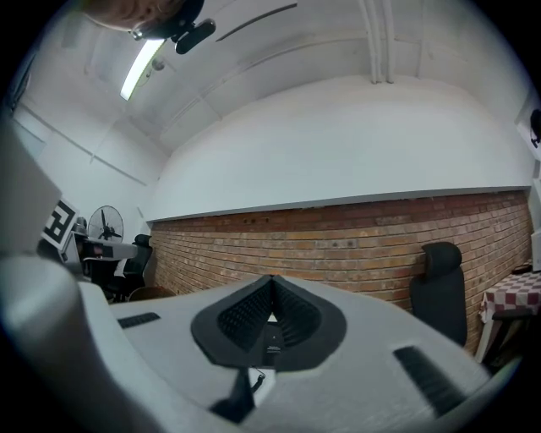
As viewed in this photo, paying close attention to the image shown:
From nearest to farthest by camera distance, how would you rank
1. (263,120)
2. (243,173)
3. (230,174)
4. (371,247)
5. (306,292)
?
1. (306,292)
2. (371,247)
3. (243,173)
4. (230,174)
5. (263,120)

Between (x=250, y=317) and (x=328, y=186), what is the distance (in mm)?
694

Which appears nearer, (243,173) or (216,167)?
(243,173)

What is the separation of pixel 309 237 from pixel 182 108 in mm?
2707

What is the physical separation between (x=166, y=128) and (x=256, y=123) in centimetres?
222.0

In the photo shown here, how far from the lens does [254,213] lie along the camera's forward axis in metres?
0.97

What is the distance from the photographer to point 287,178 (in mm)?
780

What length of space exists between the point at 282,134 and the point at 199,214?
103.1cm

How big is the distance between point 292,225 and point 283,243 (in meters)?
0.13

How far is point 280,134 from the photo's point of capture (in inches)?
37.91

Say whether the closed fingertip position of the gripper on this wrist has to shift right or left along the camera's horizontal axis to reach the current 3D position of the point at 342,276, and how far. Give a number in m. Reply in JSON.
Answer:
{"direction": "right", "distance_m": 0.384}

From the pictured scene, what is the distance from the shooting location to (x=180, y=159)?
1925 mm

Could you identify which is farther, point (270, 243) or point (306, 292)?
point (270, 243)

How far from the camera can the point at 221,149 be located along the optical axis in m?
1.31

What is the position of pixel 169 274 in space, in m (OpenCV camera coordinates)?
(-1.232, 0.739, 1.205)

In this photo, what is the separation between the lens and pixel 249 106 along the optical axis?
146.0 centimetres

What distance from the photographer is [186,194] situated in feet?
4.32

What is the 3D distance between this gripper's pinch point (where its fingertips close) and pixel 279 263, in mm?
704

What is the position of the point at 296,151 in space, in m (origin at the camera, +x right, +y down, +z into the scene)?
(0.172, -0.428, 0.826)

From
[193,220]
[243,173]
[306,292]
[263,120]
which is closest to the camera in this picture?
[306,292]

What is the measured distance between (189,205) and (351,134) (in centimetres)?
154.0

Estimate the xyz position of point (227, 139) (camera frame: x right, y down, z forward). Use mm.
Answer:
(-511, -858, 1325)

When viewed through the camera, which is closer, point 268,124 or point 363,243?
point 363,243

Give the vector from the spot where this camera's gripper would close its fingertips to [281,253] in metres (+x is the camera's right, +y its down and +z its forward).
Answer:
(0.067, 0.199, 0.670)

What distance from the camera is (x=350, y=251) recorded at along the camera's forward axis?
60.9 cm

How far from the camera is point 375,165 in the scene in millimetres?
561

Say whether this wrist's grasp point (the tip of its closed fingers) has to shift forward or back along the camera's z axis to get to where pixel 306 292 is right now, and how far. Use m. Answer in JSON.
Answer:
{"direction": "back", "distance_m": 0.029}
